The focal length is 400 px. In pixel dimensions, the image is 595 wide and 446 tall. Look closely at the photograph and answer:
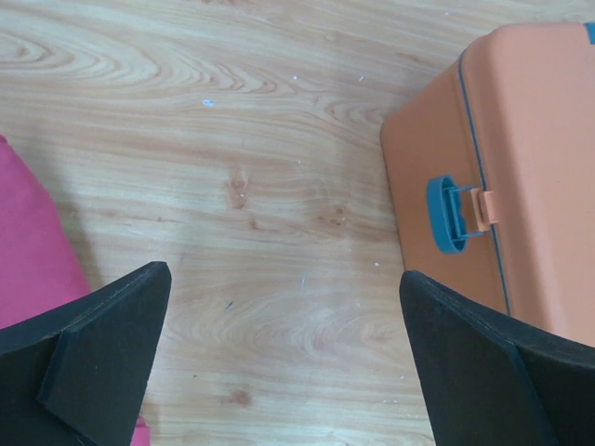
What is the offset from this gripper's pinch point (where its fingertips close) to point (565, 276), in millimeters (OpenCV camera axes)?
(153, 9, 74)

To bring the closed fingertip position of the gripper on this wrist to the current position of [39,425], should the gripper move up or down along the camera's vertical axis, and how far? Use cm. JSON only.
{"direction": "down", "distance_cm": 1.7}

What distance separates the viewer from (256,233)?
0.339 metres

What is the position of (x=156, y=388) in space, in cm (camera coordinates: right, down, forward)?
(-11.0, 12.9, 30.5)

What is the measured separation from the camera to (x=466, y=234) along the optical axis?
251 millimetres

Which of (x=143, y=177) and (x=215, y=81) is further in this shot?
(x=215, y=81)

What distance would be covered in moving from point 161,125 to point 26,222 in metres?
0.129

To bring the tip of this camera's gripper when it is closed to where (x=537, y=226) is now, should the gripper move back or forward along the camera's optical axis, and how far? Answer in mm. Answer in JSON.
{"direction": "forward", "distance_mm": 76}

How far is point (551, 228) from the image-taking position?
22.5 centimetres

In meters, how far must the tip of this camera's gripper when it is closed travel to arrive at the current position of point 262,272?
0.191

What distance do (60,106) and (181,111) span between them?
0.307 feet

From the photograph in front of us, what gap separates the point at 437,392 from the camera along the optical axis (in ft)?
0.377

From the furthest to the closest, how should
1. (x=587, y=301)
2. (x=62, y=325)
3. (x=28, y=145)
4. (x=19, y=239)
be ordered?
1. (x=28, y=145)
2. (x=19, y=239)
3. (x=587, y=301)
4. (x=62, y=325)

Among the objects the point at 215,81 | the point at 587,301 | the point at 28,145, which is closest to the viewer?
the point at 587,301

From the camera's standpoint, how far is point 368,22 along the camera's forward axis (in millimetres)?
391

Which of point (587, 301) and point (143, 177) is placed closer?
point (587, 301)

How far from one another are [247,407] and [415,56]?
1.178 ft

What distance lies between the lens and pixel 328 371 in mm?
341

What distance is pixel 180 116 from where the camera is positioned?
335mm

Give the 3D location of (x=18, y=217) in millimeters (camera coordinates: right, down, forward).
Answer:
(-178, -3, 248)

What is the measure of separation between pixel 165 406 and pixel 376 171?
0.879ft

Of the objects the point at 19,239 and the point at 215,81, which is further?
the point at 215,81

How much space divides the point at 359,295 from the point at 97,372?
28.3cm

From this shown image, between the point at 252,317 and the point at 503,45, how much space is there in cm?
25.7

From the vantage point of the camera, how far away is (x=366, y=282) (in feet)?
1.178

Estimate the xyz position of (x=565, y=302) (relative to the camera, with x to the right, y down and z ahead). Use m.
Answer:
(0.147, 0.044, 0.222)

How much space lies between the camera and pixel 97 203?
31.0 centimetres
